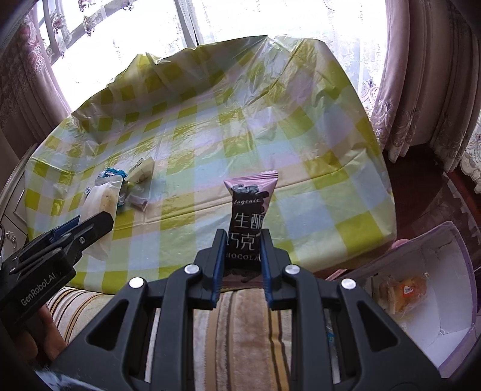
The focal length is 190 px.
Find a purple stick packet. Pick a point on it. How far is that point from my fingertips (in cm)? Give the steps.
Where the fingertips would meet: pixel (244, 238), depth ≈ 12.9 cm
Purple stick packet: pixel (251, 192), depth ≈ 11.9 cm
Forward = object depth - fingertip depth = 11.9 - 12.9 = -1.0 cm
Right of the fingertips ≈ 0.4 cm
Down from the fingertips ≈ -3.4 cm
Distance = sqrt(forward^2 + right^2 + down^2) = sqrt((-1.0)^2 + 0.4^2 + (-3.4)^2) = 3.6 cm
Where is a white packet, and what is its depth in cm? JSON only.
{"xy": [102, 197], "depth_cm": 13.1}
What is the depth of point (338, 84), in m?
0.233
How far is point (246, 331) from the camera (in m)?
0.118
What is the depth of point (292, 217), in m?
0.220
